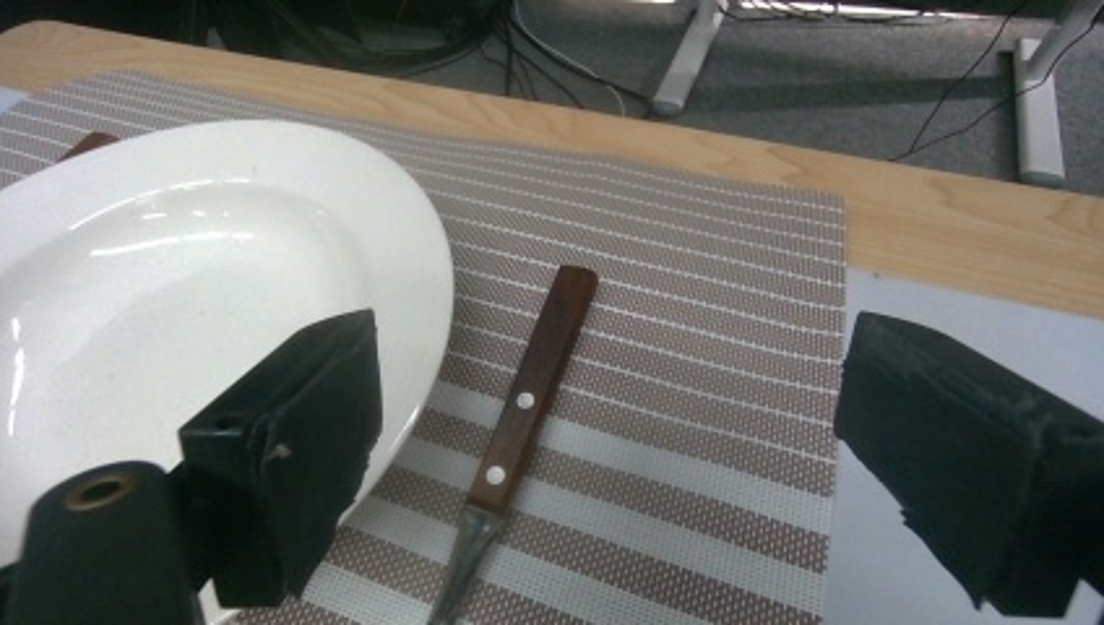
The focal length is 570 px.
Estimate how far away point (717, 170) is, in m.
0.29
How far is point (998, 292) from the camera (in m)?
0.23
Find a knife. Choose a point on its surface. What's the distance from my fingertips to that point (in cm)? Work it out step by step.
Where the fingertips would meet: pixel (595, 345), depth ~ 11.2 cm
Knife: pixel (561, 319), depth ~ 20.9 cm
Forward = object depth - fingertip depth = 20.9 - 11.2 = 9.7 cm
Right of the fingertips ~ -0.5 cm
Down from the fingertips ~ -0.4 cm
Distance = sqrt(forward**2 + right**2 + down**2) = sqrt(9.7**2 + (-0.5)**2 + (-0.4)**2) = 9.7 cm
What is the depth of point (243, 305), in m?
0.22
